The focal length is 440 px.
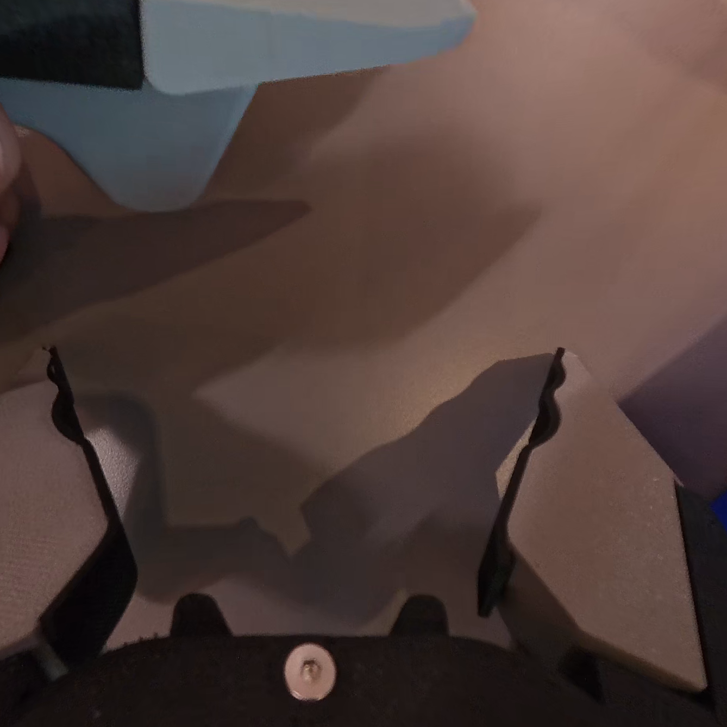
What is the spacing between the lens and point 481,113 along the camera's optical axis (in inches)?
6.44

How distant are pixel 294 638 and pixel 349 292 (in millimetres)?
109

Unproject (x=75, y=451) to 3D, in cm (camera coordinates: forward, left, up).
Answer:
(7.7, 5.6, -1.7)

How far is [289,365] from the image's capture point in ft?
0.453

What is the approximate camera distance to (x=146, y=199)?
0.090 metres

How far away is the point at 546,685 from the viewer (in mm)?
51

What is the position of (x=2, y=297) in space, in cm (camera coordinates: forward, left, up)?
(12.8, 11.8, 2.1)

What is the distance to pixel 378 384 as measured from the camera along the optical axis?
5.55 inches

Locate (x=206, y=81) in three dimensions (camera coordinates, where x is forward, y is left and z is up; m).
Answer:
(0.059, 0.023, 0.039)

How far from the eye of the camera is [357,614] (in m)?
0.127

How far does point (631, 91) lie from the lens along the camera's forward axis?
0.173 m

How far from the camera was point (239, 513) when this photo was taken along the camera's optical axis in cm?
12.8

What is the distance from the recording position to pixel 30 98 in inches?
2.47

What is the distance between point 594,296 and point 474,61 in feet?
0.312
